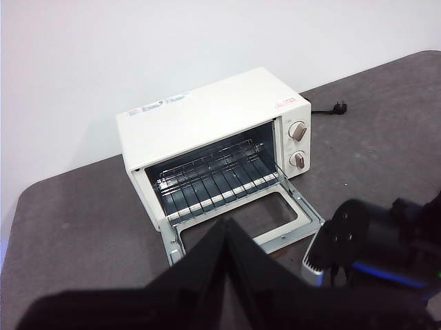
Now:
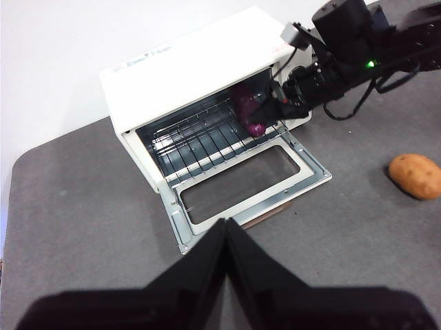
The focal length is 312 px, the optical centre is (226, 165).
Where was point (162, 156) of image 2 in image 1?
[165, 195]
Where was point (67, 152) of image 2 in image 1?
[74, 187]
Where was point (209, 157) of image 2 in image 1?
[211, 199]
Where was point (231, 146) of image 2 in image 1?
[232, 190]
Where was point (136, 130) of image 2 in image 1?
[145, 169]
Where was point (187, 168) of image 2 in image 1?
[189, 208]
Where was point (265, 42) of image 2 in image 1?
[269, 98]
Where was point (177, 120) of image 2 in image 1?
[183, 162]
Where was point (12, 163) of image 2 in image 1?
[18, 193]
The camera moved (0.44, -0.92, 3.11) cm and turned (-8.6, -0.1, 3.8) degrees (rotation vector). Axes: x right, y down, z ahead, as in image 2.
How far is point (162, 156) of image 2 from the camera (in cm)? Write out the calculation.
Same point in image 1: (165, 195)
Lens distortion: small
Corrected for the turn = (165, 195) rotated by (8.6, 0.1, -3.8) degrees = (166, 152)
Parallax in x = 166 − 162 = 4 px, too small to triangulate
Depth by eye ≈ 67.9 cm
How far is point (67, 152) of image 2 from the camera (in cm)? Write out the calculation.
Same point in image 1: (74, 187)
Lens distortion: small
Corrected for the turn = (74, 187) rotated by (8.6, 0.1, -3.8) degrees = (75, 150)
Parallax in x = 75 − 67 = 8 px, too small to triangulate
Depth by eye ≈ 81.8 cm
